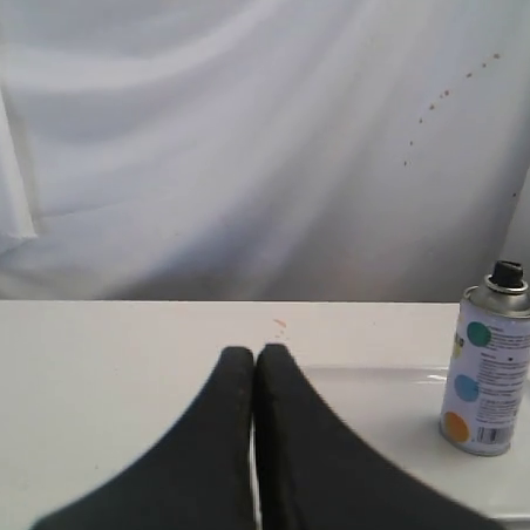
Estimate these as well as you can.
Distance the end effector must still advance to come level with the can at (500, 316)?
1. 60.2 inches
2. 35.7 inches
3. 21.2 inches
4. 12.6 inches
4. 12.6 inches
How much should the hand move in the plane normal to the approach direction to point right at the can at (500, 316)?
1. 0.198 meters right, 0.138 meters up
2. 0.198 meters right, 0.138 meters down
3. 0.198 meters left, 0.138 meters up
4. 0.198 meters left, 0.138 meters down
2. 0.198 meters right, 0.138 meters down
